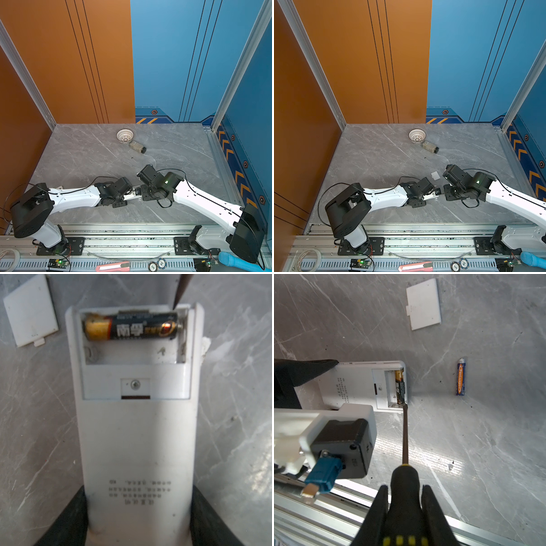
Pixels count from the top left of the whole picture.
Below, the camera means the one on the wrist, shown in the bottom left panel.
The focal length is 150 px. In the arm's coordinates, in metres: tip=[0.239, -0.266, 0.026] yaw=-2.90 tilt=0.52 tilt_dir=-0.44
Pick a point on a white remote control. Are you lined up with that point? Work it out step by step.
White remote control: pixel (139, 439)
Where the gripper would land: (137, 495)
Error right in the image ≈ 0.006 m
Error up in the image ≈ 0.039 m
Image right, in the arm's axes = (cos(yaw), sin(yaw)) = (cos(-2.90), sin(-2.90)) = (-0.971, -0.239)
Image up, in the arm's axes = (-sin(yaw), cos(yaw)) = (0.239, -0.971)
Move = error right * image right + error up * image up = 0.006 * (-0.971, -0.239) + 0.039 * (0.239, -0.971) = (0.003, -0.039) m
New position = tip + move = (0.239, -0.266) + (0.003, -0.039) = (0.242, -0.305) m
Length of the move = sqrt(0.003^2 + (-0.039)^2) = 0.039 m
Lined up (within 0.02 m)? 0.039 >= 0.02, so no
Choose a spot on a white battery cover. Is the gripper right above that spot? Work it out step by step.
White battery cover: pixel (30, 311)
Where the gripper would land: (137, 495)
Error right in the image ≈ -0.094 m
Error up in the image ≈ 0.117 m
Image right, in the arm's axes = (cos(yaw), sin(yaw)) = (cos(-2.90), sin(-2.90)) = (-0.971, -0.239)
Image up, in the arm's axes = (-sin(yaw), cos(yaw)) = (0.239, -0.971)
Move = error right * image right + error up * image up = -0.094 * (-0.971, -0.239) + 0.117 * (0.239, -0.971) = (0.119, -0.091) m
New position = tip + move = (0.239, -0.266) + (0.119, -0.091) = (0.358, -0.357) m
Length of the move = sqrt(0.119^2 + (-0.091)^2) = 0.150 m
Lined up (within 0.02 m)? 0.150 >= 0.02, so no
